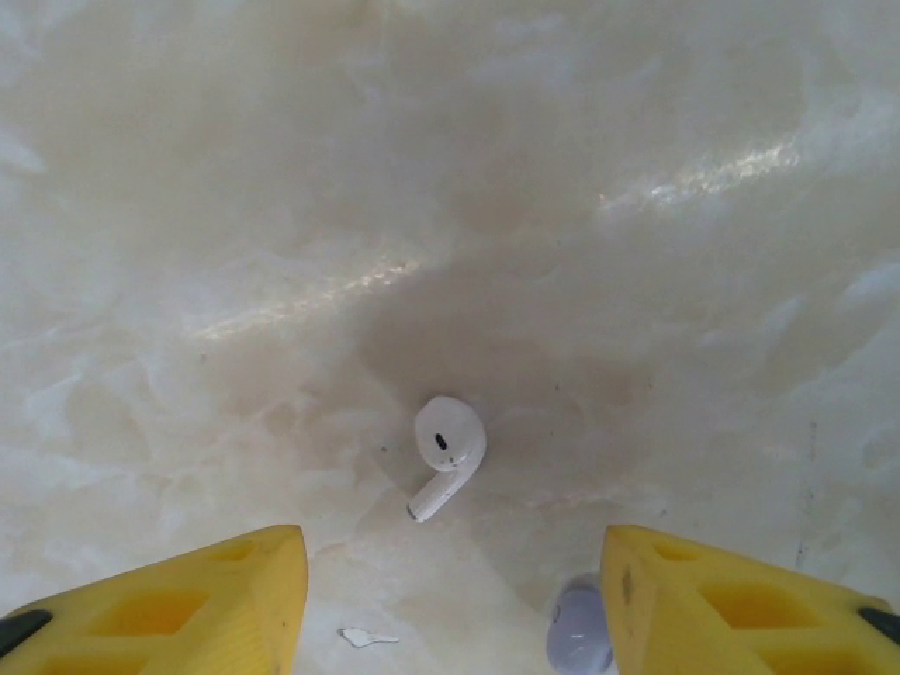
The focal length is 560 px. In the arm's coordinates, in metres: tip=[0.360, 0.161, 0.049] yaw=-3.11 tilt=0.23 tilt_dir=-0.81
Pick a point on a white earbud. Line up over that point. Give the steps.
White earbud: pixel (452, 439)
Going straight down, the gripper lands at: (476, 458)
Error right in the picture ≈ -0.006 m
Error up in the picture ≈ 0.004 m
Picture right, in the arm's axes = (cos(yaw), sin(yaw)) = (cos(-3.11), sin(-3.11)) = (-1.000, -0.032)
Picture up, in the arm's axes = (-sin(yaw), cos(yaw)) = (0.032, -1.000)
Move = error right * picture right + error up * picture up = -0.006 * (-1.000, -0.032) + 0.004 * (0.032, -1.000) = (0.006, -0.004) m
Target = tip + move = (0.360, 0.161) + (0.006, -0.004) = (0.366, 0.157) m
Distance to move = sqrt(0.006^2 + (-0.004)^2) = 0.007 m
Already lined up (within 0.02 m)? 0.007 < 0.02, so yes
